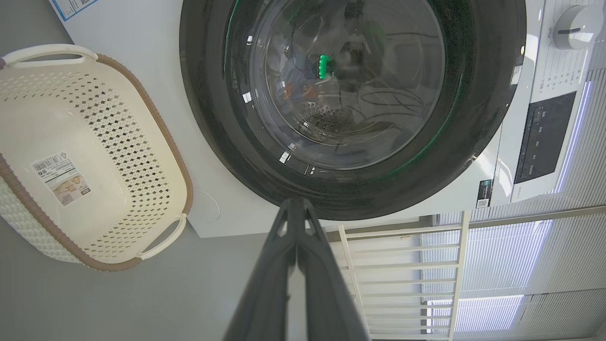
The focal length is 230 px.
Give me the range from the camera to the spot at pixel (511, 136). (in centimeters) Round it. 33 cm
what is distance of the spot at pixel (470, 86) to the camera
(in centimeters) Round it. 29 cm
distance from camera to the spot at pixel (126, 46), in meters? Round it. 0.35 m
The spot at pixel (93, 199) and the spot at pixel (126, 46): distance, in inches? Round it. 10 in
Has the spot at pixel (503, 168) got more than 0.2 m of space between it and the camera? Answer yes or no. Yes
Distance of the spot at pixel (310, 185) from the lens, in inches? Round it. 16 in
